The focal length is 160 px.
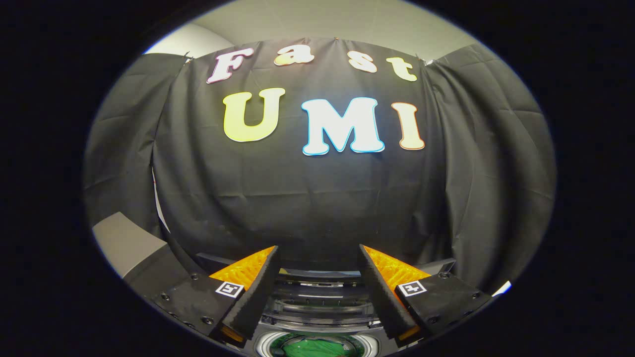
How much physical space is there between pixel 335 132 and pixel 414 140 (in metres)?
0.416

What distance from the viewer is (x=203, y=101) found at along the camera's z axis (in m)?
0.602

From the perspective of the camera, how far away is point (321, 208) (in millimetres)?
713

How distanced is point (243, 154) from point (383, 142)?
0.652 m

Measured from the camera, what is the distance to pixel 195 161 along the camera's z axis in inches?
25.10

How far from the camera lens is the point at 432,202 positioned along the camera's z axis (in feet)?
2.337

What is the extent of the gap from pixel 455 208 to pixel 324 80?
0.972 m

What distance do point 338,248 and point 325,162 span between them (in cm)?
47.7

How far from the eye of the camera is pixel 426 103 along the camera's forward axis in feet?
2.317

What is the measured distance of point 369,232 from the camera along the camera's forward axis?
0.746 metres

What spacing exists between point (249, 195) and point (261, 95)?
0.582 m

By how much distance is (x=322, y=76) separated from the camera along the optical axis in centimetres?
67.4

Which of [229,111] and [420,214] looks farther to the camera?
[420,214]

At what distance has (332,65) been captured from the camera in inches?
26.23

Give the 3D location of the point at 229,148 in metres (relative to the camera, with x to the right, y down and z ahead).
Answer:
(-0.436, -0.203, 0.666)

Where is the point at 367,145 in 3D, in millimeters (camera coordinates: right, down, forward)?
(207, -206, 692)

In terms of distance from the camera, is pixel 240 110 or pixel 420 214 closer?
pixel 240 110

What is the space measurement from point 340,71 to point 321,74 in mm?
109

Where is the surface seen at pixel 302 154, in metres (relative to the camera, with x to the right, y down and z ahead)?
(-0.081, -0.155, 0.694)

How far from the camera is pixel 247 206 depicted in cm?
69.6
